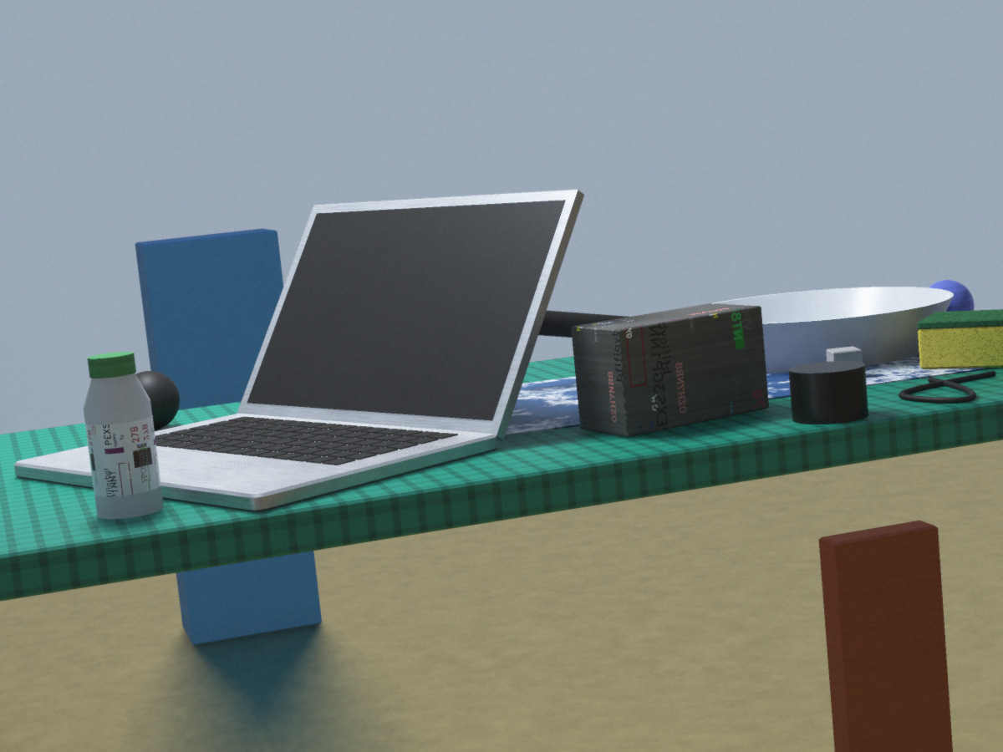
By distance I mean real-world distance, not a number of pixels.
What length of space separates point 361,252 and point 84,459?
11.35 inches

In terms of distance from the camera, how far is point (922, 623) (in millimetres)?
2874

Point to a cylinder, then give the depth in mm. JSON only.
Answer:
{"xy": [828, 393], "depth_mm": 1271}

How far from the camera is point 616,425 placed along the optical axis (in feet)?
4.276

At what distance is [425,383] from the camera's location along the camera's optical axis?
1374 mm

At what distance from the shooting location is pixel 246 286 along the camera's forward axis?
4355 mm

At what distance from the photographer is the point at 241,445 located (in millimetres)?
1350

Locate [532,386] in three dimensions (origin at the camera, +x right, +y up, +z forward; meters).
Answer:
(0.027, -0.009, 1.590)

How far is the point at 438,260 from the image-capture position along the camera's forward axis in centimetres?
142.4

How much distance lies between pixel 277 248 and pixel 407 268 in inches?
116.71

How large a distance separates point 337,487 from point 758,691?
101.92 inches

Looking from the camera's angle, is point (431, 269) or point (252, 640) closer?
point (431, 269)

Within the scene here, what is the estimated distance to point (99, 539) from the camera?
1.127 metres

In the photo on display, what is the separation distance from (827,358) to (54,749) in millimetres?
2656

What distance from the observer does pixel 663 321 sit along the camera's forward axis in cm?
130.9

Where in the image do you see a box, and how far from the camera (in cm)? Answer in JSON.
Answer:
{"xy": [669, 368], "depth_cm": 130.7}

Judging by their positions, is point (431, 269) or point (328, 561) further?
point (328, 561)

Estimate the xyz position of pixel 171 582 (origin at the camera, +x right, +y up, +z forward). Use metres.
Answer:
(-0.919, -0.576, 5.086)

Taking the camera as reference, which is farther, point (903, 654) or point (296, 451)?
point (903, 654)
